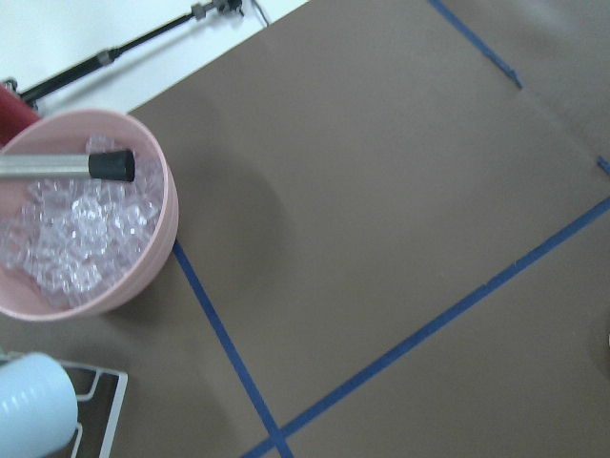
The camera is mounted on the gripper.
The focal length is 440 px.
Input: What distance separates the point at [414, 170] from the camera? No need to be exact.
Output: Maybe 51 cm.
Input: How far away does the point at [379, 169] sit from the point where this was shot? No need to be exact.
Output: Close to 52 cm.
Input: Check which of the point at [232, 24] and the point at [580, 188] is farther from the camera.
Output: It's the point at [232, 24].
Input: How far is the point at [514, 419] from where the picture was taken? No need to be exact.
Output: 39 cm.
Input: Let me know the depth of the point at [572, 42]. No need to be exact.
Output: It's about 55 cm away.
Input: What's the distance to the point at [405, 102] from the camera position? No need to be exact.
Output: It's 55 cm away.
Input: Give the 3D distance separating the point at [572, 42] and the point at [514, 419]. No need to be exact.
Output: About 45 cm apart.
Input: The point at [379, 169] and the point at [414, 170]: distance? No need to be exact.
Output: approx 4 cm
